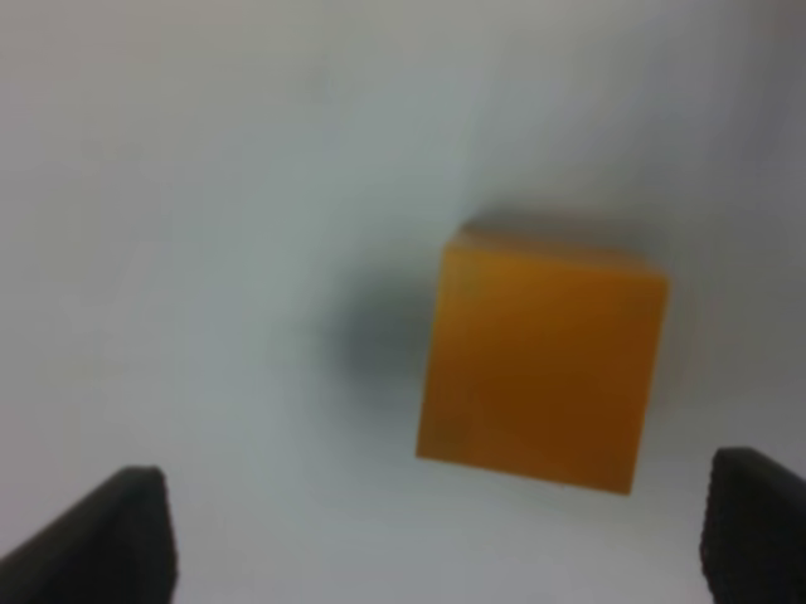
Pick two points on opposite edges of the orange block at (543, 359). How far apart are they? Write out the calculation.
True span ~ 3.7 cm
Edge pixels: (432, 340), (650, 378)
Span in the image = sqrt((650 - 432)**2 + (378 - 340)**2) = 221 px
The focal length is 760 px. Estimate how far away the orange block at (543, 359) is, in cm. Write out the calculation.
Depth = focal length * true span / span in the image = 760 * 3.7 / 221 = 12.7 cm
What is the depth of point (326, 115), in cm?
16.7
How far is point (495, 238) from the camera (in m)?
0.158
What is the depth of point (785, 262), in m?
0.161
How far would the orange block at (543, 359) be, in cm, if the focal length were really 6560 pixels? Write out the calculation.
Depth = focal length * true span / span in the image = 6560 * 3.7 / 221 = 109.8 cm
